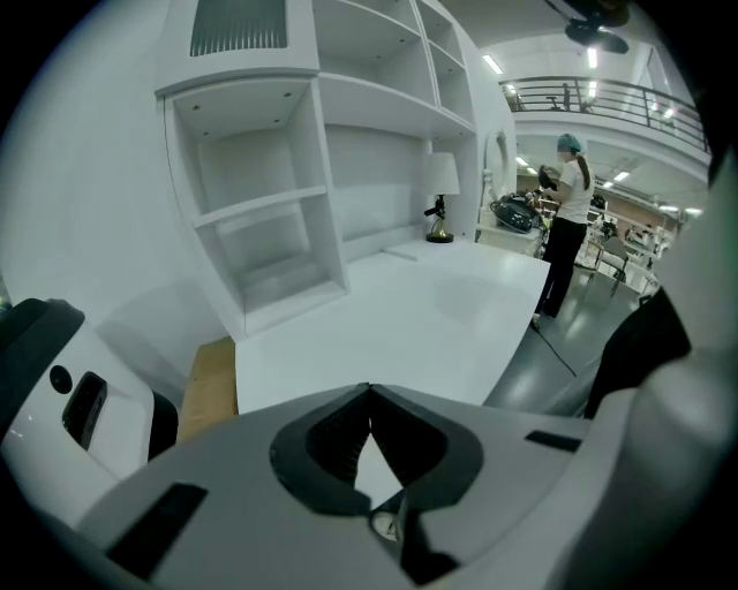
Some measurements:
Question: Where in the image can you see the small lamp?
Answer: x=439, y=191

Question: How far into the scene is pixel x=281, y=247, counting from the camera? Roughly is fine.
Answer: approximately 541 millimeters

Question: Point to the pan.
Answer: The camera can't see the pan from here.

